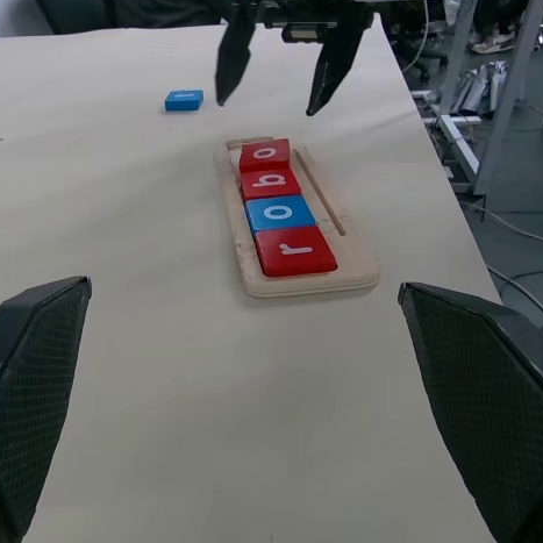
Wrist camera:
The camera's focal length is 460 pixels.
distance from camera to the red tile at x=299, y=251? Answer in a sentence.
The z-distance from the camera to the red tile at x=299, y=251 is 9 inches.
